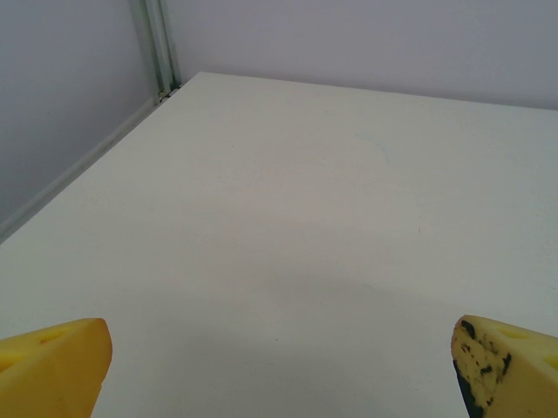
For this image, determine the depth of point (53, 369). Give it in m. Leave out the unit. 0.07
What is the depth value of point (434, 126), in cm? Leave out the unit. 36
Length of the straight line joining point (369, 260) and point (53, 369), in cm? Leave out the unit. 19
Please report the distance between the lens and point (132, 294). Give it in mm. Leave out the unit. 209
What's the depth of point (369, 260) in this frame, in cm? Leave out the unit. 23
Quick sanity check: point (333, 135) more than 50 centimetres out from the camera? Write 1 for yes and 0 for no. 0
